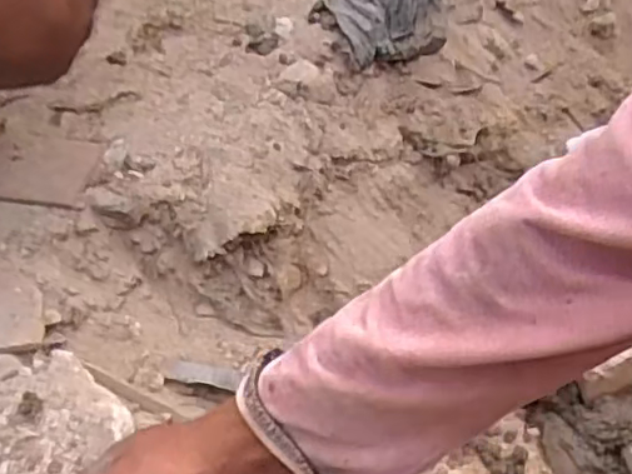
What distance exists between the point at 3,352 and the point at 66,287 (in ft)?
0.34

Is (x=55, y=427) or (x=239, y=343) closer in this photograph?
(x=55, y=427)

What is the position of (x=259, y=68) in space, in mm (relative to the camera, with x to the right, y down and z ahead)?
(-64, -209, 925)

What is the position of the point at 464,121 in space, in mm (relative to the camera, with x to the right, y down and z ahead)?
(211, -161, 1007)

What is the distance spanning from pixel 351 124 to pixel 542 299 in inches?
25.25

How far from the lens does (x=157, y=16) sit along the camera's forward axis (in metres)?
0.98

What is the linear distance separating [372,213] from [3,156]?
0.42 metres

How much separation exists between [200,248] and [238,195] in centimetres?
7.0

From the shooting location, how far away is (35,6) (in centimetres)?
55.2

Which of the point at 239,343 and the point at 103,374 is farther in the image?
the point at 239,343

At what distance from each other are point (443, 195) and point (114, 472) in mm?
720

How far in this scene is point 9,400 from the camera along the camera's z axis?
62.0 centimetres

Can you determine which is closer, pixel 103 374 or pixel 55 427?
pixel 55 427

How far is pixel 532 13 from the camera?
112.0cm

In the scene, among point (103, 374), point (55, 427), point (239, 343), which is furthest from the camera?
point (239, 343)

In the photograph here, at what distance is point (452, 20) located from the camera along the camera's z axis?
1029 mm

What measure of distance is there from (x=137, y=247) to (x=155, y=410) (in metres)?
0.17

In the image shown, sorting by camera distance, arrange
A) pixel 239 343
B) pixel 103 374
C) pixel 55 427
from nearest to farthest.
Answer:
pixel 55 427
pixel 103 374
pixel 239 343

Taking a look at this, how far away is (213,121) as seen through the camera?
2.853 feet

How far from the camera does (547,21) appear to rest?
112.3 centimetres

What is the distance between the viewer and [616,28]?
45.47 inches

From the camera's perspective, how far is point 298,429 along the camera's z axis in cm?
36.6

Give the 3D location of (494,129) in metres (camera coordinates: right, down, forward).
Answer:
(0.261, -0.155, 1.034)
